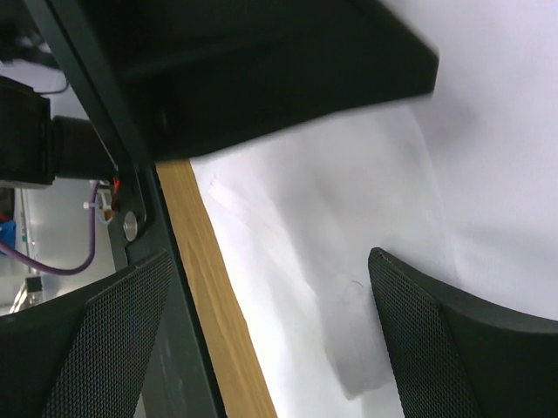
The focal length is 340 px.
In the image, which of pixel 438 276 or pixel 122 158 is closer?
pixel 122 158

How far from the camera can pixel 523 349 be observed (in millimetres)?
53

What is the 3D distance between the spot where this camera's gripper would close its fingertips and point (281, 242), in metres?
0.050

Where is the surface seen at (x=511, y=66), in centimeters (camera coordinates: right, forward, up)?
(8.0, 11.8, 5.0)

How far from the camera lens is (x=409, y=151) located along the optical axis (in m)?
0.144

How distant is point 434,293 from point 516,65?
0.087m

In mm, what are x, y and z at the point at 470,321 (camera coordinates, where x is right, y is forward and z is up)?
(39, 70, -23)

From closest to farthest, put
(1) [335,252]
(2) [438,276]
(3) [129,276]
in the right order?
(3) [129,276] → (2) [438,276] → (1) [335,252]

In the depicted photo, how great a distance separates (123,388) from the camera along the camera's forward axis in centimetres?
10.4

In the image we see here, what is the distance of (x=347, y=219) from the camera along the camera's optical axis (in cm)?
16.7

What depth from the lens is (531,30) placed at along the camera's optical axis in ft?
0.376

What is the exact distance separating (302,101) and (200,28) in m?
0.030

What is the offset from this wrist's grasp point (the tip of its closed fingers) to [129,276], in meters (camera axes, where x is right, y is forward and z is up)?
(-0.043, -0.039, -0.002)

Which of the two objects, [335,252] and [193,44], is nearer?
[193,44]

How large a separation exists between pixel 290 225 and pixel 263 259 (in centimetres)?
3.2

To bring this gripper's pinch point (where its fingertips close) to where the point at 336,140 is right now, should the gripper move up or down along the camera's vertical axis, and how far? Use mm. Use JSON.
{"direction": "up", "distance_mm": 55}

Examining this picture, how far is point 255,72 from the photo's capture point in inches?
3.31

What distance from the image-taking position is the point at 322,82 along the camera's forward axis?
8.8 cm

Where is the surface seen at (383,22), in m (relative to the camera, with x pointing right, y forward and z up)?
(0.024, 0.079, 0.044)

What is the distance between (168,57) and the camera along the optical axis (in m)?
0.073

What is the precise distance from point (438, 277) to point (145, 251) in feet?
0.926

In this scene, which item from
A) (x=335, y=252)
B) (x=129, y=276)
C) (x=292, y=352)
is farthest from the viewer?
(x=292, y=352)

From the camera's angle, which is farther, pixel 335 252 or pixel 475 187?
pixel 335 252

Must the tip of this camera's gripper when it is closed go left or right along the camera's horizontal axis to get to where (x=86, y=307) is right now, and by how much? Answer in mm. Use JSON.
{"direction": "left", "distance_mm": 43}

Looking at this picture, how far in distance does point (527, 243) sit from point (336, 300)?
8.6 cm

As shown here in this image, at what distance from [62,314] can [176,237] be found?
0.219 m

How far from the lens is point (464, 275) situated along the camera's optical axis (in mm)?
128
